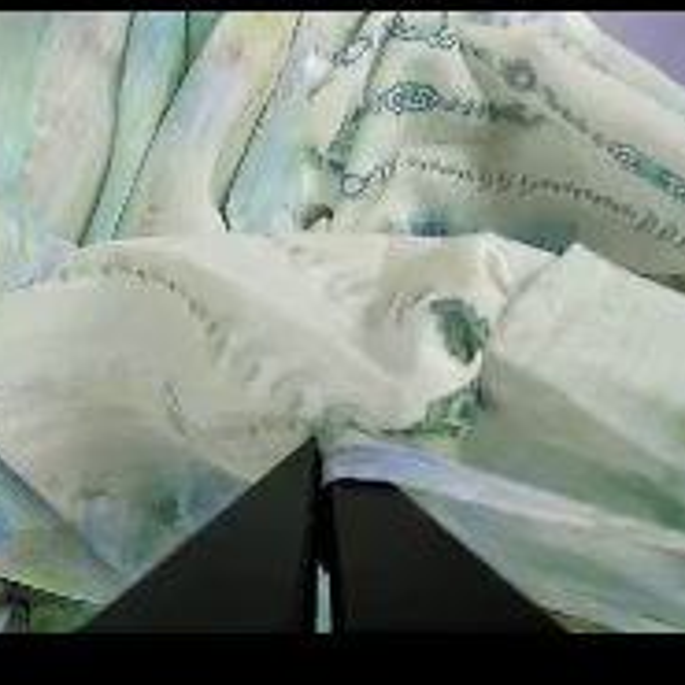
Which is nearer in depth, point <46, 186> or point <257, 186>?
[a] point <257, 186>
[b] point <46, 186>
b
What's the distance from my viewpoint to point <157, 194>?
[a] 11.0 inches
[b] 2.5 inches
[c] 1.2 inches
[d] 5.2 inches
a
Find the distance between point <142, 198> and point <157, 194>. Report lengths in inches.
0.2 inches.
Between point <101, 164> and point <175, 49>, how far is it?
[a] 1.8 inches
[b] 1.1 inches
a
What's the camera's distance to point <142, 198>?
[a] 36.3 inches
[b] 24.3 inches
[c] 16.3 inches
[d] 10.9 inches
d
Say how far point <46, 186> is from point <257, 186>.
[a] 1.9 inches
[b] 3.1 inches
b
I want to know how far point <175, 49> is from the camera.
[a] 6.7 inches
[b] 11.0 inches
b
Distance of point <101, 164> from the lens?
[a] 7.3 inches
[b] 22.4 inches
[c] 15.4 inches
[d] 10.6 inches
d
